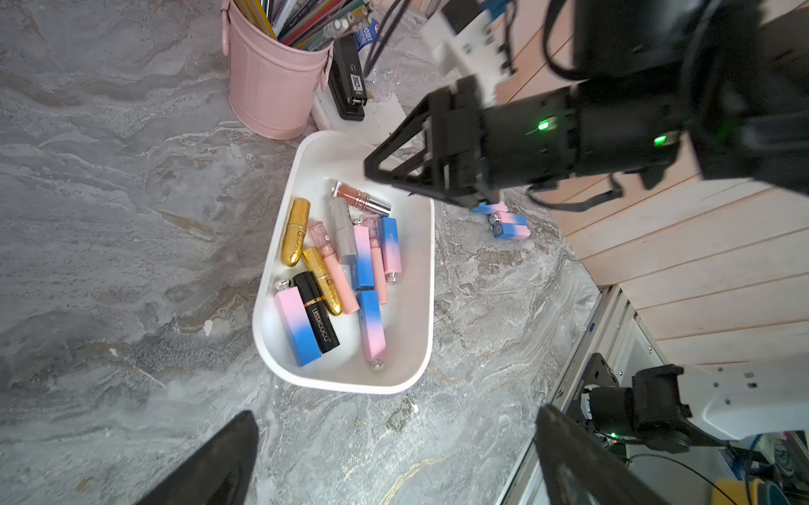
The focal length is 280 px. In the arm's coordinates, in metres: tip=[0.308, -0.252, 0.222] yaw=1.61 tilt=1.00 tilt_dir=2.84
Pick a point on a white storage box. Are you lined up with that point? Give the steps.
White storage box: at (330, 156)
Going straight down, the gripper lands at: (292, 408)
Offset right in the image ~ -0.005 m, ignoring height (the point only appears right of the landing spot because of the viewpoint)
Offset up in the image ~ 0.242 m
Image right, in the arm's axes = (cos(yaw), sin(yaw)) = (cos(1.61), sin(1.61)) = (-0.039, 0.999)
Image up, in the arm's axes = (-sin(yaw), cos(yaw)) = (-0.999, -0.039)
Move = offset right * image right + offset up * image up = -0.005 * (-0.039, 0.999) + 0.242 * (-0.999, -0.039) = (-0.242, -0.014) m
Goal = tip + move = (0.308, -0.252) + (-0.242, -0.014) = (0.066, -0.266) m
Length of the move = sqrt((-0.242)**2 + (-0.014)**2) = 0.242 m
Lined up (within 0.02 m)? 0.242 >= 0.02, so no
